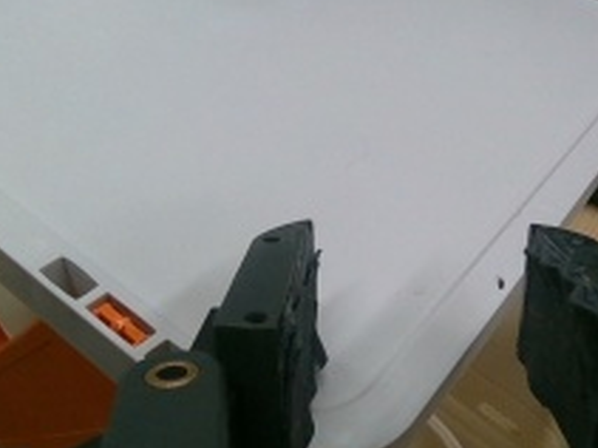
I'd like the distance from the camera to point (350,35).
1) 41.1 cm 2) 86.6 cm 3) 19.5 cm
3)
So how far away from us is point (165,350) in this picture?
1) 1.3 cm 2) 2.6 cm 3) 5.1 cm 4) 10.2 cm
4)
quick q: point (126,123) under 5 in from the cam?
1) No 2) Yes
1)
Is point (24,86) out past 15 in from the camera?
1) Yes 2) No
2)
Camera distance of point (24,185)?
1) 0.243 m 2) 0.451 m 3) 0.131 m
3)
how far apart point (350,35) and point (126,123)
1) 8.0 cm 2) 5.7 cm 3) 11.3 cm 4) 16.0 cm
1)
